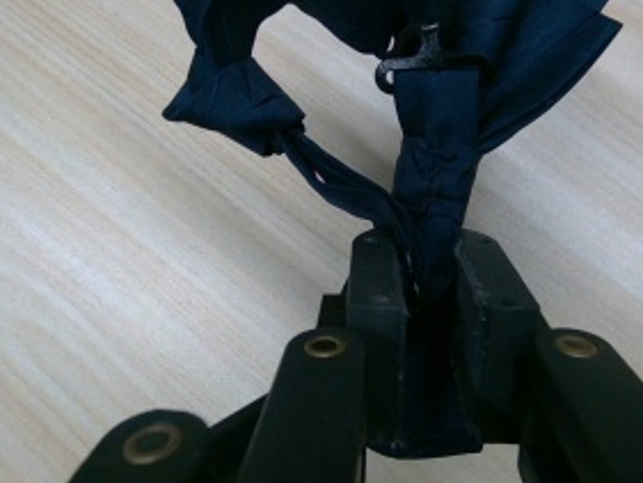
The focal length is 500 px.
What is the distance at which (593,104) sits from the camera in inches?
6.07

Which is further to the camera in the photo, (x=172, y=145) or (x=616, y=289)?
(x=172, y=145)

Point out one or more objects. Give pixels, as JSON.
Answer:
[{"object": "dark navy bow tie", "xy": [431, 67]}]

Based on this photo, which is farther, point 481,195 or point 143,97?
point 143,97

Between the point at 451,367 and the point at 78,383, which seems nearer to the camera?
the point at 451,367

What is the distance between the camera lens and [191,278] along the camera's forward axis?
161 millimetres

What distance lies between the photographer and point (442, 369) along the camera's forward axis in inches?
3.47

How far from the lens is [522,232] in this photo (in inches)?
5.89

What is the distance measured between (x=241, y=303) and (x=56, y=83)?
0.10m

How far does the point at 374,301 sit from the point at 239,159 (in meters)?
0.10

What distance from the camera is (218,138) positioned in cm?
16.9

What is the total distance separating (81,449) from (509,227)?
0.15 metres

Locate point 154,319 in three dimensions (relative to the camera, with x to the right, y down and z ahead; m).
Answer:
(-0.051, 0.024, 0.160)

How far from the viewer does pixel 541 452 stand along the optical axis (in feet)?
0.21

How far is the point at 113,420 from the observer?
0.514 ft

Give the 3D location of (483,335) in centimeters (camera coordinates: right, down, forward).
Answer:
(2.4, 1.4, 7.2)

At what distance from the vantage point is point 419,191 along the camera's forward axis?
0.09 m

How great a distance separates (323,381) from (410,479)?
98 millimetres
